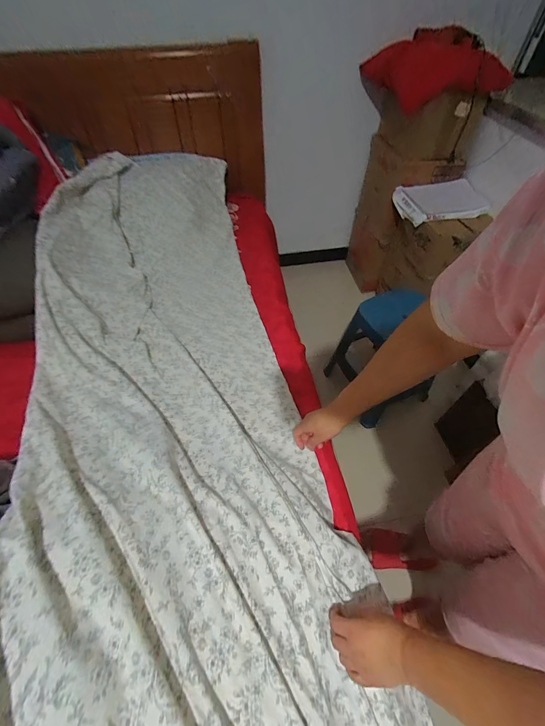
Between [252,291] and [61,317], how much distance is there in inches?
22.85

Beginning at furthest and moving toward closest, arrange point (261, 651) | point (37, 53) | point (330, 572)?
1. point (37, 53)
2. point (330, 572)
3. point (261, 651)

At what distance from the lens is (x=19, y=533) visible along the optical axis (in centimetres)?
43.4

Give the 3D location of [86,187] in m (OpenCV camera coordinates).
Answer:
(-0.674, -0.635, 1.098)

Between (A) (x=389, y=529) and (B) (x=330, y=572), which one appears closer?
(B) (x=330, y=572)

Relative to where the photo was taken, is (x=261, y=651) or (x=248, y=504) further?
(x=248, y=504)

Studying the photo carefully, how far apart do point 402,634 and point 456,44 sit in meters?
1.699

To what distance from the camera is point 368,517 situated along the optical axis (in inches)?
45.00

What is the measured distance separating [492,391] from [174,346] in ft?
3.391

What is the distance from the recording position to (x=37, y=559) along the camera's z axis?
425mm

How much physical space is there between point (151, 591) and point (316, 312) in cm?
194.8

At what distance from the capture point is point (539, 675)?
11.56 inches

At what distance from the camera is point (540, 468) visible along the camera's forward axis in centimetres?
26.9

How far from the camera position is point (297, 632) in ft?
1.555

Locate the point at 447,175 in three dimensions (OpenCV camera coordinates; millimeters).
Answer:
(746, -803, 1299)

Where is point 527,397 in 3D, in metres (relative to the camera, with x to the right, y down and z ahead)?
(0.228, 0.030, 0.271)

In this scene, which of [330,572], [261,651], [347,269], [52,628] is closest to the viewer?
[52,628]

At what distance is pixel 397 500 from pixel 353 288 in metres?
1.435

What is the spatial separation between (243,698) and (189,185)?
1.506 metres

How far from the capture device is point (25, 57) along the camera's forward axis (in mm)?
1072

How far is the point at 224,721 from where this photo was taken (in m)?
0.382

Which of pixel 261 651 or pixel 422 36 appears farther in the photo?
pixel 422 36

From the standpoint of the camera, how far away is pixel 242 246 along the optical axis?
1392mm
